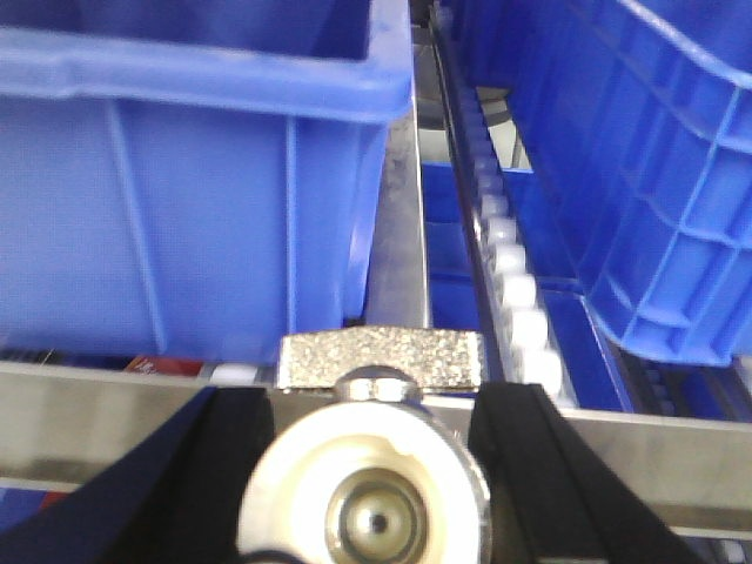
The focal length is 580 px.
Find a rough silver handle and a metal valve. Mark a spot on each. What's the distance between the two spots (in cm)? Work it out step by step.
Rough silver handle: pixel (383, 356), depth ≈ 9.8 cm
Metal valve: pixel (366, 498), depth ≈ 9.1 cm
Offset across the image ≈ 2.1 cm
Depth offset = 9.8 − 9.1 = 0.7 cm
Total distance = √(offset across the image² + depth offset²) = √(2.1² + 0.7²) = 2.2 cm
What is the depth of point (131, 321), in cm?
28.2
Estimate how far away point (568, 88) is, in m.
0.46
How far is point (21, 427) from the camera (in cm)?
27.9
